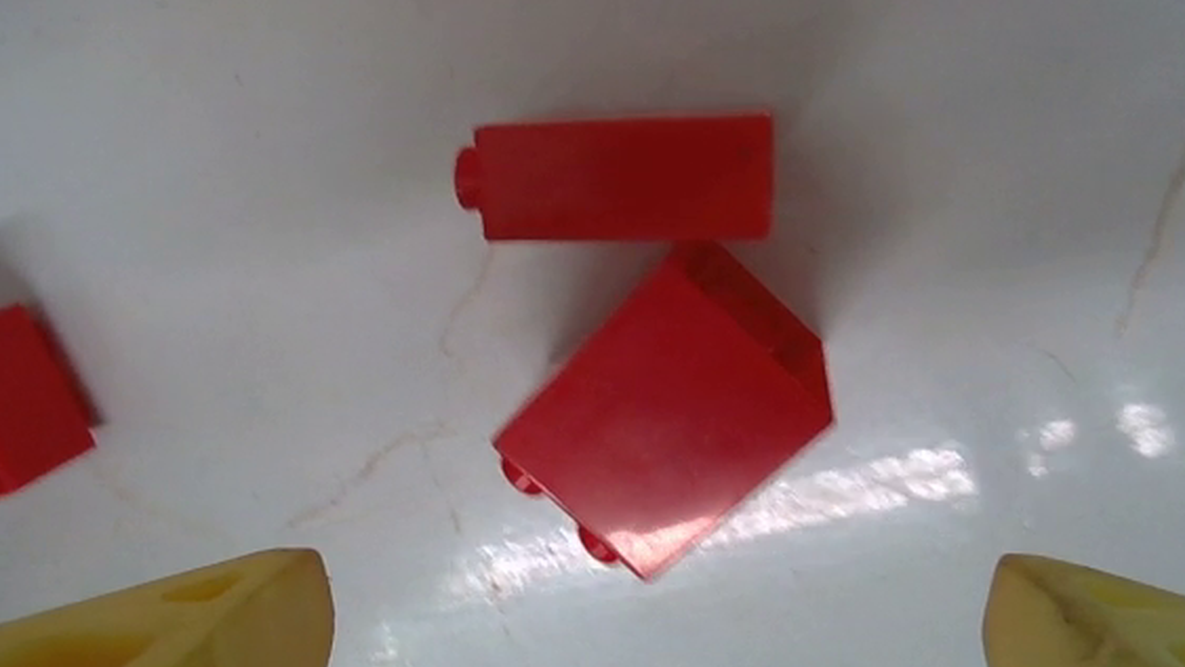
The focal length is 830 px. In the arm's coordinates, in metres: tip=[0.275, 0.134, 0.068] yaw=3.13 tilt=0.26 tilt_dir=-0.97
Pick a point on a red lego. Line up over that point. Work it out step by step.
Red lego: pixel (697, 392)
Spot straight below the gripper: (684, 496)
Gap right in the image ≈ 0.002 m
Gap up in the image ≈ 0.016 m
Image right, in the arm's axes = (cos(yaw), sin(yaw)) = (cos(3.13), sin(3.13)) = (-1.000, 0.012)
Image up, in the arm's axes = (-sin(yaw), cos(yaw)) = (-0.012, -1.000)
Move = gap right × image right + gap up × image up = 0.002 × (-1.000, 0.012) + 0.016 × (-0.012, -1.000) = (-0.002, -0.016) m
New position = tip + move = (0.275, 0.134) + (-0.002, -0.016) = (0.273, 0.118) m
Length of the move = √((-0.002)² + (-0.016)²) = 0.016 m
Lined up already (within 0.02 m)? 0.016 < 0.02, so yes
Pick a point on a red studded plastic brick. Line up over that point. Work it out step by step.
Red studded plastic brick: pixel (32, 413)
Spot straight below the gripper: (684, 496)
Gap right in the image ≈ -0.125 m
Gap up in the image ≈ -0.004 m
Image right, in the arm's axes = (cos(yaw), sin(yaw)) = (cos(3.13), sin(3.13)) = (-1.000, 0.012)
Image up, in the arm's axes = (-sin(yaw), cos(yaw)) = (-0.012, -1.000)
Move = gap right × image right + gap up × image up = -0.125 × (-1.000, 0.012) + (-0.004) × (-0.012, -1.000) = (0.125, 0.003) m
New position = tip + move = (0.275, 0.134) + (0.125, 0.003) = (0.400, 0.137) m
Length of the move = √(0.125² + 0.003²) = 0.125 m
Lined up already (within 0.02 m)? 0.125 ≥ 0.02, so no
